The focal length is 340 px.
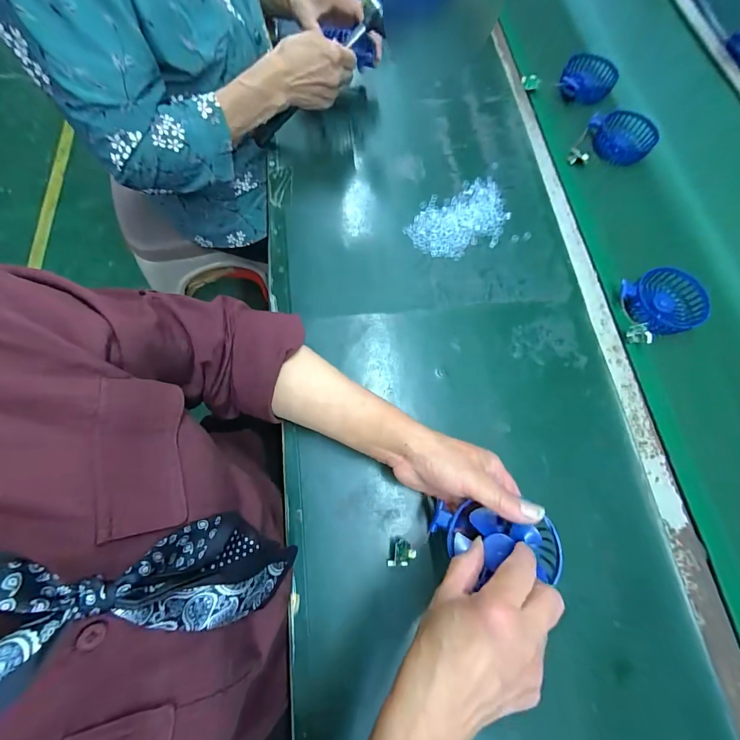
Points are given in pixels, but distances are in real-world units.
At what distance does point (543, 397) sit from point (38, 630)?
1.483 feet

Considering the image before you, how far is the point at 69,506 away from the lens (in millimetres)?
195

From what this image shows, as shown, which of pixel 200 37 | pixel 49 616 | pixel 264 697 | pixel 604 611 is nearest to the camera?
pixel 49 616

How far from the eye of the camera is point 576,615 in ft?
1.110

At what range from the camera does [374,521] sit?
14.32 inches

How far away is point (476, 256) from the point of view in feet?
1.548

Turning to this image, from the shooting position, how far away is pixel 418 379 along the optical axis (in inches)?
16.42

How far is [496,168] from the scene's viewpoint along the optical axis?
0.520 m

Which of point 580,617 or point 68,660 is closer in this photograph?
point 68,660

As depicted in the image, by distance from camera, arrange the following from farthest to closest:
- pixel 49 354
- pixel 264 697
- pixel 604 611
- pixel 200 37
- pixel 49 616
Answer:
pixel 200 37 → pixel 264 697 → pixel 604 611 → pixel 49 354 → pixel 49 616

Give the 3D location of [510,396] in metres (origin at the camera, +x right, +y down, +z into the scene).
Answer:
(0.169, 0.032, 0.413)

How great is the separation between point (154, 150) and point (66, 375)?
346 millimetres

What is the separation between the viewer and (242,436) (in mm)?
471

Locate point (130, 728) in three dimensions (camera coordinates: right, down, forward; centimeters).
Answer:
(-12.5, 18.8, 18.0)

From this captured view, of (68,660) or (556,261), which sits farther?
(556,261)

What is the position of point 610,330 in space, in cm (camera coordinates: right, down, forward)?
(31.2, -5.2, 44.6)

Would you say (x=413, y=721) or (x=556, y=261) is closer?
(x=413, y=721)

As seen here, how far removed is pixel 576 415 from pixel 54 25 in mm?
662

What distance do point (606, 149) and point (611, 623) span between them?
64.7cm

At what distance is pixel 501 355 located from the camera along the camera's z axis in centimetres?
43.0

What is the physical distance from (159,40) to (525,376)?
22.55 inches

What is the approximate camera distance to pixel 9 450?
0.183 meters

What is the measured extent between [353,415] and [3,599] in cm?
23.4
